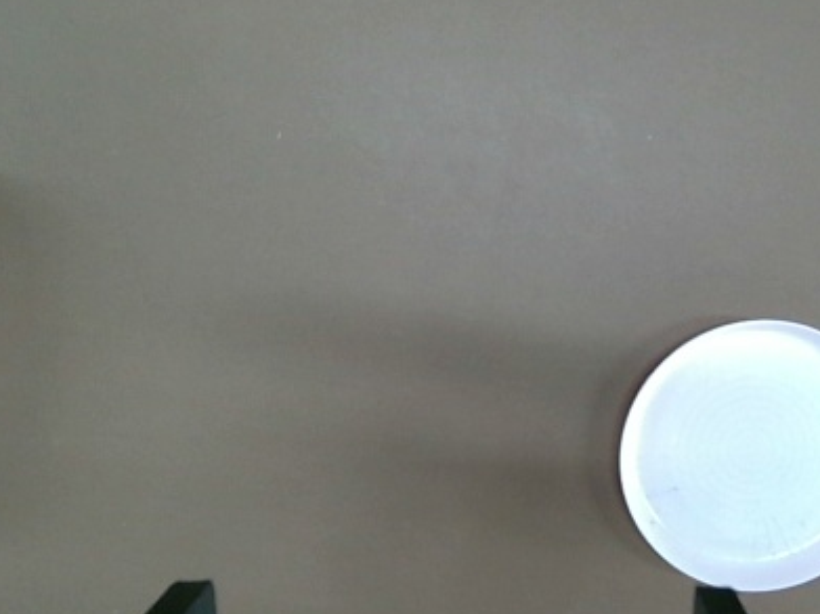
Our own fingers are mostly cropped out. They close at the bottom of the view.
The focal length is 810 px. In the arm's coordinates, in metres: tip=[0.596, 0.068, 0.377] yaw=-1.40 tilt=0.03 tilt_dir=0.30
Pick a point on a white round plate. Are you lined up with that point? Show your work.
White round plate: at (760, 455)
Spot straight below the gripper: (497, 352)
Error right in the image ~ 0.176 m
Error up in the image ~ -0.072 m
Image right, in the arm's axes = (cos(yaw), sin(yaw)) = (cos(-1.40), sin(-1.40)) = (0.170, -0.985)
Image up, in the arm's axes = (-sin(yaw), cos(yaw)) = (0.985, 0.170)
Move = error right * image right + error up * image up = 0.176 * (0.170, -0.985) + (-0.072) * (0.985, 0.170) = (-0.041, -0.186) m
Goal = tip + move = (0.596, 0.068) + (-0.041, -0.186) = (0.555, -0.118) m
Length of the move = sqrt((-0.041)**2 + (-0.186)**2) = 0.190 m
Lined up (within 0.02 m)? 0.190 >= 0.02, so no
